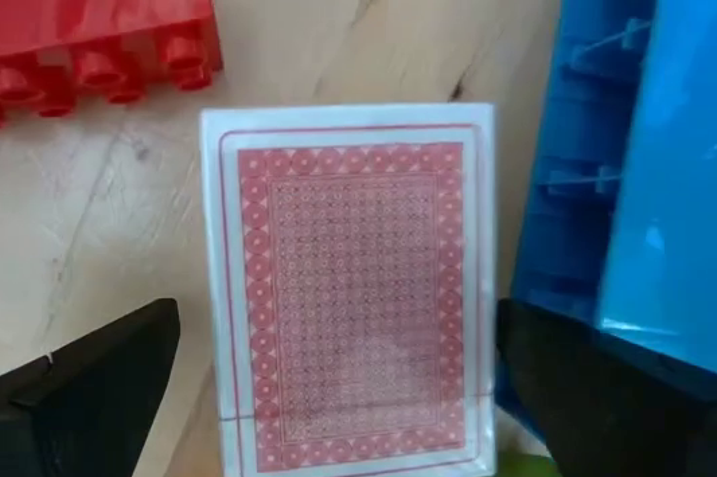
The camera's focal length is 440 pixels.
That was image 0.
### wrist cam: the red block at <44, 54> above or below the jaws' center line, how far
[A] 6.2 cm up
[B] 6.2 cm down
[A]

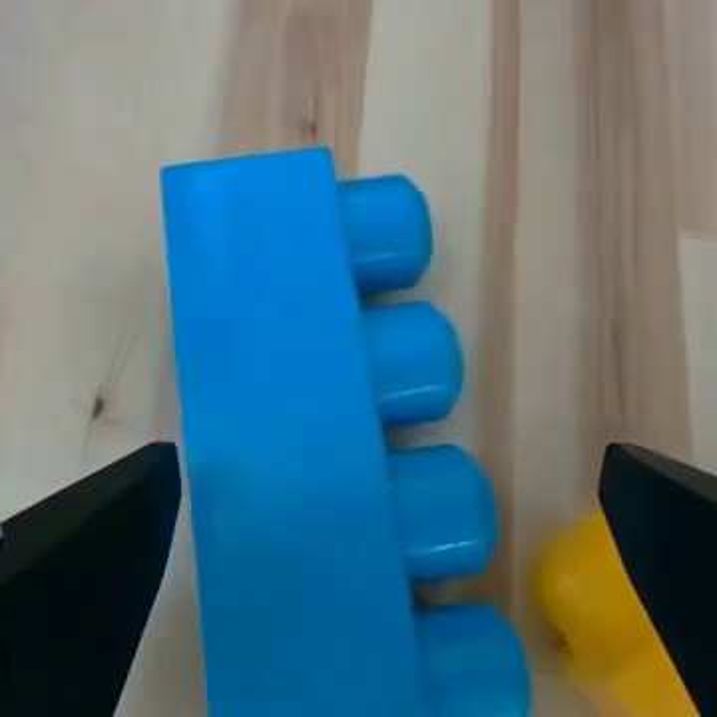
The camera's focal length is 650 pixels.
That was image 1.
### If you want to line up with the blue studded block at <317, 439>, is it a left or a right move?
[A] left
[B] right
[A]

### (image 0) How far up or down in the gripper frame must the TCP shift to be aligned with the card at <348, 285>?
1.1 cm up

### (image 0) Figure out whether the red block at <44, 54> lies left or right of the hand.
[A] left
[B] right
[A]

